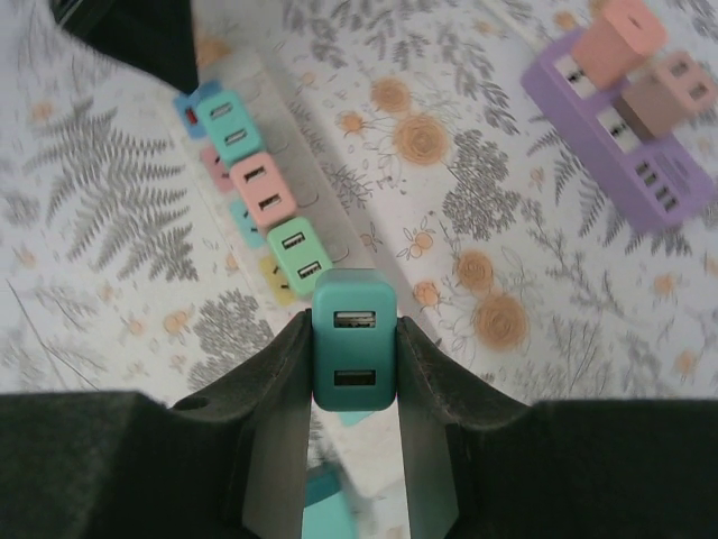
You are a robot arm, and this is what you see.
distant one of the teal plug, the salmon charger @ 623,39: The salmon charger.
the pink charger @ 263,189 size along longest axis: 4.0 centimetres.
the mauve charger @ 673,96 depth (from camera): 27.1 centimetres.
